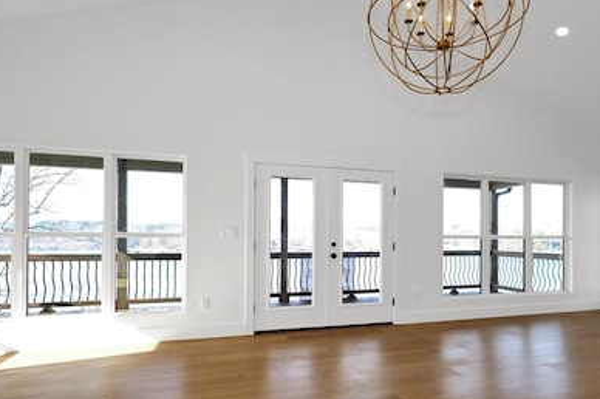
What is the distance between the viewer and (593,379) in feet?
9.85

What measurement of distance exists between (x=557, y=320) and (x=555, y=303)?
666 mm

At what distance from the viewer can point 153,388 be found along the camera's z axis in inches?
123

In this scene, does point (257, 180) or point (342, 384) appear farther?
point (257, 180)

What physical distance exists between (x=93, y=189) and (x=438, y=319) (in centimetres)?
453

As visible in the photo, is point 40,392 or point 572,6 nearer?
point 40,392

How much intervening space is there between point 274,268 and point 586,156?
535 cm

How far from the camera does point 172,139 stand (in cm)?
483

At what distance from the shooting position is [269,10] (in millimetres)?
5220

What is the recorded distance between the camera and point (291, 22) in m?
5.29

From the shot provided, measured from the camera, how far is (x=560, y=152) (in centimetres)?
622

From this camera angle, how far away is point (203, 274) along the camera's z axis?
15.6 ft

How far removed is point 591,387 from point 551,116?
184 inches

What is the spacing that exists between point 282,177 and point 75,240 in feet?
7.71

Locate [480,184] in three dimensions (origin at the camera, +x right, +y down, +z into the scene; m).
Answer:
(2.72, -0.21, 5.97)

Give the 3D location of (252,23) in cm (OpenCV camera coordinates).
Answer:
(-52, -204, 516)

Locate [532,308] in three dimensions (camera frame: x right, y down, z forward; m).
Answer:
(3.51, 1.64, 5.74)

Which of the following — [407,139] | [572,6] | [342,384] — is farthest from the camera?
[407,139]

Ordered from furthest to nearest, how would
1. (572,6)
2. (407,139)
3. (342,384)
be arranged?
(407,139) > (572,6) > (342,384)

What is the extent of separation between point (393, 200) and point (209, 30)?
2993 millimetres

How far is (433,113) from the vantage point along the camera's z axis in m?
5.71

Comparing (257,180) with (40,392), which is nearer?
(40,392)

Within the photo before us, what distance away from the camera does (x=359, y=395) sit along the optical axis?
285 centimetres
